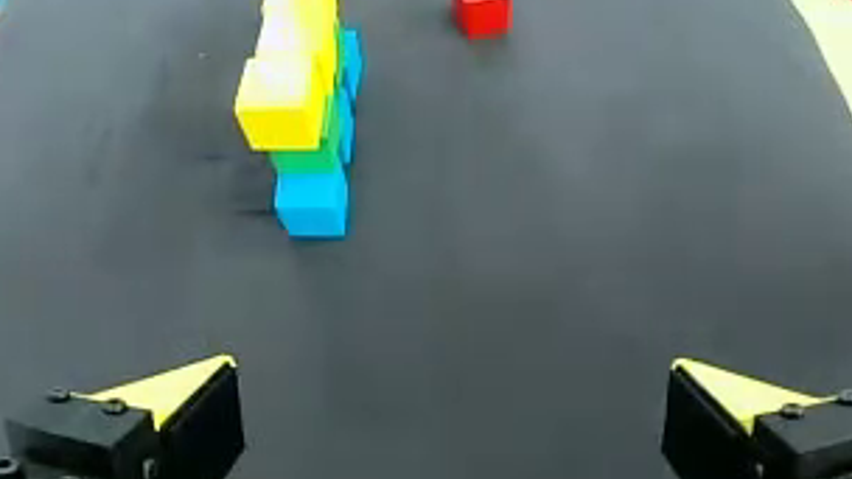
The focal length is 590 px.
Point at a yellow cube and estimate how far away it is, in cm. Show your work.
Position in the image: (276, 96)
Endpoints: (281, 54), (281, 147)
Size in the image = 147 - 54 = 93 px
True size ≈ 4.0 cm
Depth = focal length * true size / size in the image = 590 * 4.0 / 93 = 25.4 cm
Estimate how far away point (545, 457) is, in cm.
23.3
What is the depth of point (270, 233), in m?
0.298
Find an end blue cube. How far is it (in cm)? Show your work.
Position in the image: (306, 197)
Endpoints: (276, 204), (346, 204)
Size in the image = 346 - 276 = 70 px
True size ≈ 3.4 cm
Depth = focal length * true size / size in the image = 590 * 3.4 / 70 = 28.7 cm
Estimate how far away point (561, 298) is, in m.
0.278
